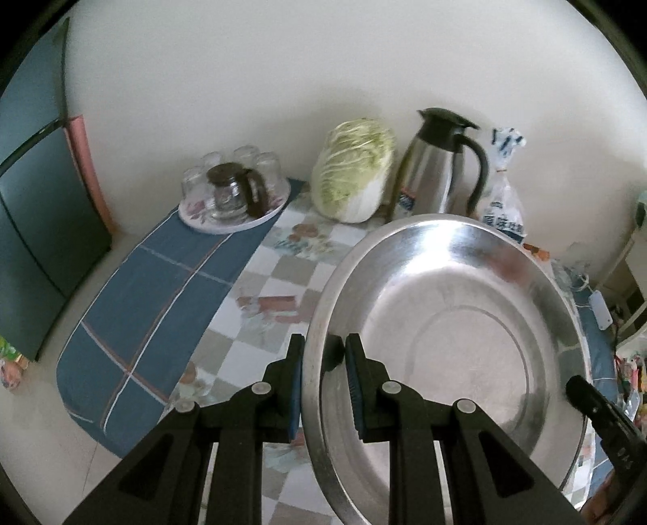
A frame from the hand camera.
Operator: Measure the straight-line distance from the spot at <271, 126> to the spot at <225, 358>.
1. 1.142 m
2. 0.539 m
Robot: 2
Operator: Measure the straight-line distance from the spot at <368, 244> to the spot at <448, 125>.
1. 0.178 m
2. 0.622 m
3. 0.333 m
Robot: 3
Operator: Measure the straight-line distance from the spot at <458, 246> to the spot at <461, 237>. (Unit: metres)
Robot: 0.008 m
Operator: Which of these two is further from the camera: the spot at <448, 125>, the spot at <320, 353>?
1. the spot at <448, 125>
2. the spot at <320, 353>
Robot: 1
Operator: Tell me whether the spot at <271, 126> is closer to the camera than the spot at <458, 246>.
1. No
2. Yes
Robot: 1
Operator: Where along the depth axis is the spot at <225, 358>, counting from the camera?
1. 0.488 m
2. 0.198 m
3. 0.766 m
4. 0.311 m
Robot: 4
